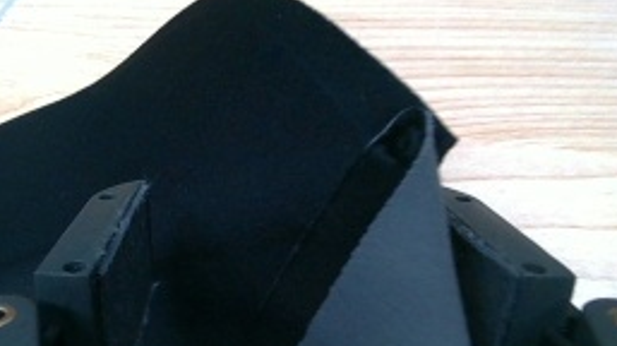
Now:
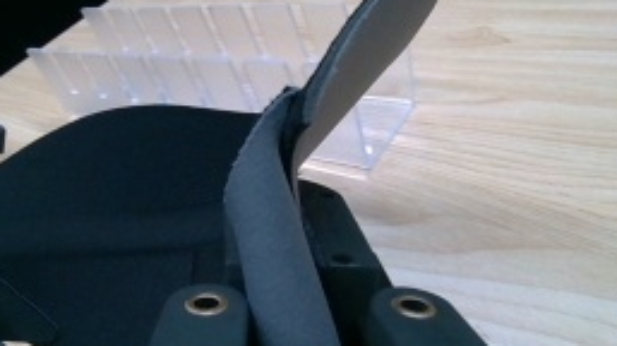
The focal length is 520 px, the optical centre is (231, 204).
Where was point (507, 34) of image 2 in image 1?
out of view
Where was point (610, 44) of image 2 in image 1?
out of view
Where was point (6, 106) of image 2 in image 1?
out of view
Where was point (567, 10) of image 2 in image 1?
out of view
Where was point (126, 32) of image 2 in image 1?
out of view
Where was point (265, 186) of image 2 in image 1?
moved
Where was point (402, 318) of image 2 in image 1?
on the gripper
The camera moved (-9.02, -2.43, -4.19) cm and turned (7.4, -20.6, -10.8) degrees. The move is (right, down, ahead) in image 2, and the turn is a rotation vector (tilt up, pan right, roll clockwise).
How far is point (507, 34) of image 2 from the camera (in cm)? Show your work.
In image 1: out of view, so can't triangulate
Depth ≈ 33.3 cm
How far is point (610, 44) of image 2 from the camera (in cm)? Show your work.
In image 1: out of view, so can't triangulate
Depth ≈ 29.5 cm
